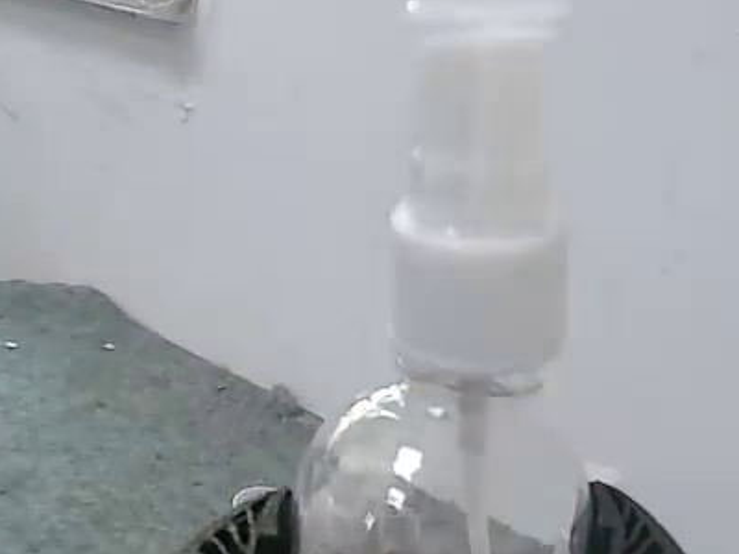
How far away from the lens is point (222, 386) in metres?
0.607

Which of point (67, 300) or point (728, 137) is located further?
point (67, 300)

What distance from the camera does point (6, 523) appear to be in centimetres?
43.4

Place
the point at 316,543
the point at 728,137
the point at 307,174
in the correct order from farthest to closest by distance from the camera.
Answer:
the point at 307,174 > the point at 728,137 > the point at 316,543

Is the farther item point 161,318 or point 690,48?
point 161,318

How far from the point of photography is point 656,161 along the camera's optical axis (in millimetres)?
460

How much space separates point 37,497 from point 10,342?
0.664 feet

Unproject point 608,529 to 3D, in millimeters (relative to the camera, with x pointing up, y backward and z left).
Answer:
(-35, -112, -33)

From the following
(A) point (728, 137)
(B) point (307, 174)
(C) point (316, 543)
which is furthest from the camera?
(B) point (307, 174)

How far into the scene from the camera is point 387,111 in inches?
21.93

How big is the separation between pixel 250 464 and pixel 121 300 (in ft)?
0.933

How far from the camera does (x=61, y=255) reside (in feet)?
2.552

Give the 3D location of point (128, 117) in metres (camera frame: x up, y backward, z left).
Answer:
(0.130, -0.710, 0.197)

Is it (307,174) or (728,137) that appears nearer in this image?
(728,137)

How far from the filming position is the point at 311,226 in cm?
60.2

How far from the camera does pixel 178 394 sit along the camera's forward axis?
587mm

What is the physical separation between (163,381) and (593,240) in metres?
0.316

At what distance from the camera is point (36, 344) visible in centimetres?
63.0

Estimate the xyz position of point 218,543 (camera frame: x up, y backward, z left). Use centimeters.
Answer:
(-3.5, -10.8, 2.0)

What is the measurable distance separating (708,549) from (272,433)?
0.916ft

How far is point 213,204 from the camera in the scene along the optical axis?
0.656 meters

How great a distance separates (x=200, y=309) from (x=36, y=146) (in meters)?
0.243

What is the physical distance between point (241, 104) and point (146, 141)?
108 millimetres
